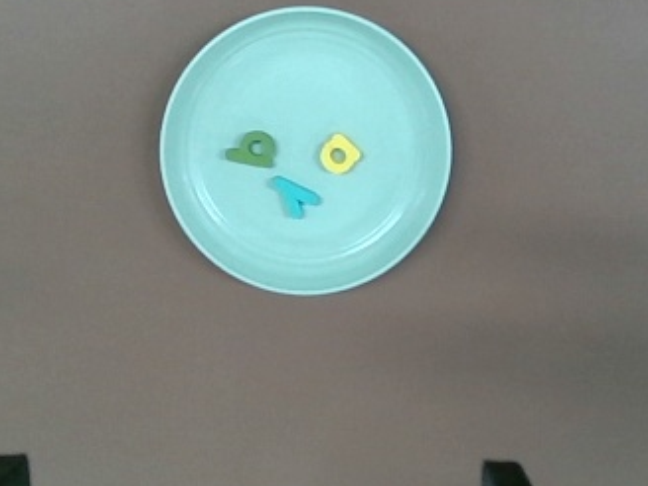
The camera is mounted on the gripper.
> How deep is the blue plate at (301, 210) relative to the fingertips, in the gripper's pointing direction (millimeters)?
About 388mm
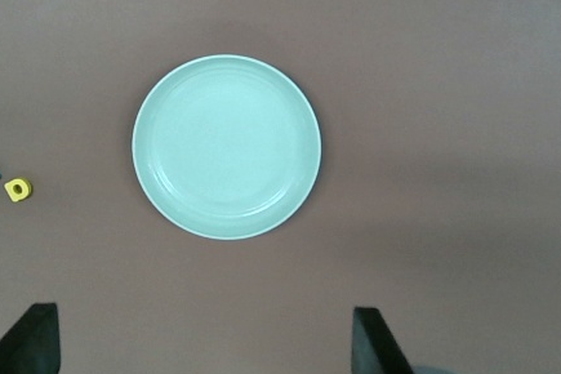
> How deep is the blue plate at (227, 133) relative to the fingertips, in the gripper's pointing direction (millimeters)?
About 385mm
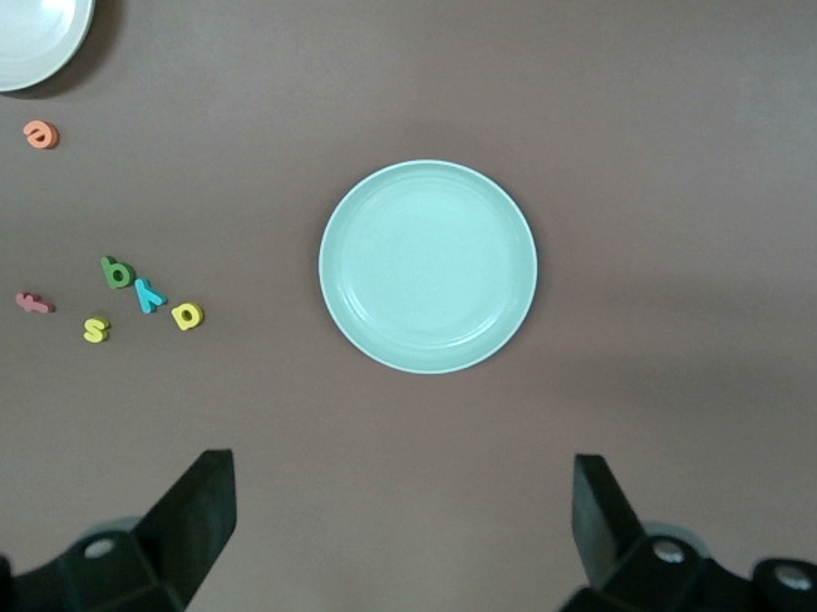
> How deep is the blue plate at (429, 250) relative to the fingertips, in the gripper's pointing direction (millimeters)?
About 384mm
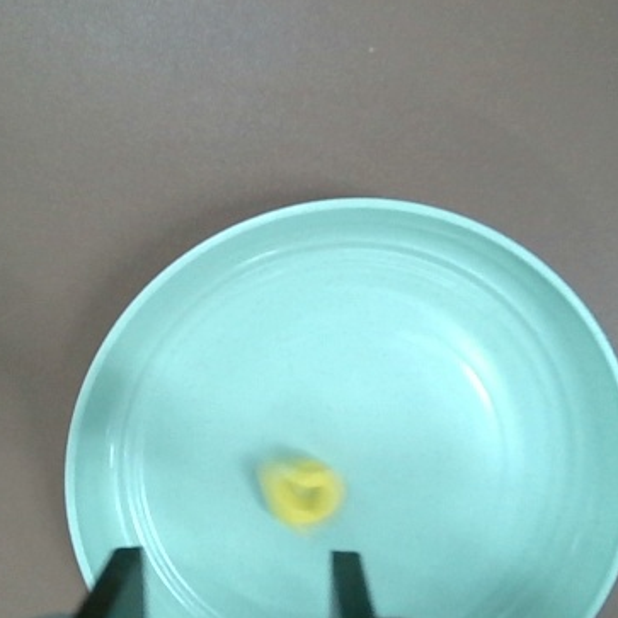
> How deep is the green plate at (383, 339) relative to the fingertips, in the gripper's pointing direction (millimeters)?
About 83mm
